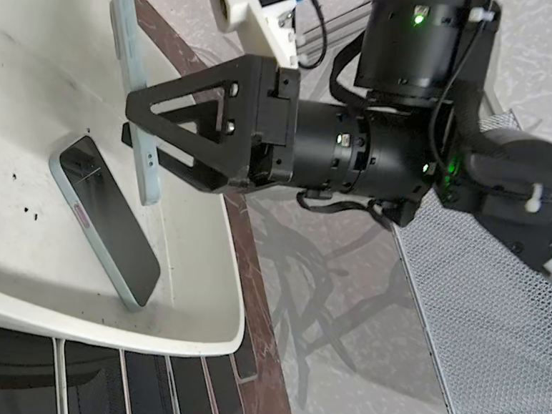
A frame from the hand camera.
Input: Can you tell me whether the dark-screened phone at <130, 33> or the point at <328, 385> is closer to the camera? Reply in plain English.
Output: In the comparison between the dark-screened phone at <130, 33> and the point at <328, 385>, the closer to the camera is the dark-screened phone at <130, 33>.
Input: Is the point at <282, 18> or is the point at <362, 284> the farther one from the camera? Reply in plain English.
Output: Comparing the point at <362, 284> and the point at <282, 18>, the more distant object is the point at <362, 284>.
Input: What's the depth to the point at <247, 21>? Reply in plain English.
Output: The camera is separated from the point at <247, 21> by 33.5 cm.
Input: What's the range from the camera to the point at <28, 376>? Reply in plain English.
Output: The camera sees the point at <28, 376> at a depth of 27.7 cm.
